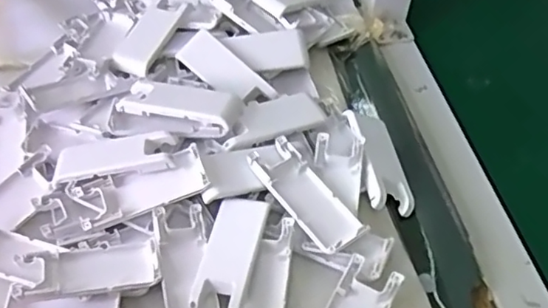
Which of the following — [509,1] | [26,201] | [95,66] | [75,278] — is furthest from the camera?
[509,1]

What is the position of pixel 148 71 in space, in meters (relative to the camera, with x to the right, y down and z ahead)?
(-0.118, -0.078, 0.525)

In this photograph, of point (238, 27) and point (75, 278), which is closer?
point (75, 278)

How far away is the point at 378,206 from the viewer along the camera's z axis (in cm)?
46.0

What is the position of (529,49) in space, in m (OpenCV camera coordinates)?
(0.511, -0.207, 1.233)

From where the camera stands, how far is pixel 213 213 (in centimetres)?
43.9

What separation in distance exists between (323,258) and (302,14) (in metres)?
0.276

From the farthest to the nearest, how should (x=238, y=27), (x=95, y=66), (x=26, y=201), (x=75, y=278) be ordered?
(x=238, y=27) > (x=95, y=66) > (x=26, y=201) > (x=75, y=278)

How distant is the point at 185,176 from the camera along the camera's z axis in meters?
0.442

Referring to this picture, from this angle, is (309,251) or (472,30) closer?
(309,251)

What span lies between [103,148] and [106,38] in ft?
0.463

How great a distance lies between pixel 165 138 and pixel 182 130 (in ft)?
0.053

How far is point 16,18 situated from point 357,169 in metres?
0.414

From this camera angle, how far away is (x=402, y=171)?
48.6cm

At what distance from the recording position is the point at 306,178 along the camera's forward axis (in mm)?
458

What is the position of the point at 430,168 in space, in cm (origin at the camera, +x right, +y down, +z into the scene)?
(12.9, 1.3, 49.1)

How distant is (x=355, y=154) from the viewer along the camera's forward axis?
1.553 feet

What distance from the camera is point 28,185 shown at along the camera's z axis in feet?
1.463

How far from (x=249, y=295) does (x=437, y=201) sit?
17.3cm

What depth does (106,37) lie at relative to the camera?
0.549 metres

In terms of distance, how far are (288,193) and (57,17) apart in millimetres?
328

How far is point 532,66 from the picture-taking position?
124.3 cm

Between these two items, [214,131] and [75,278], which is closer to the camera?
[75,278]
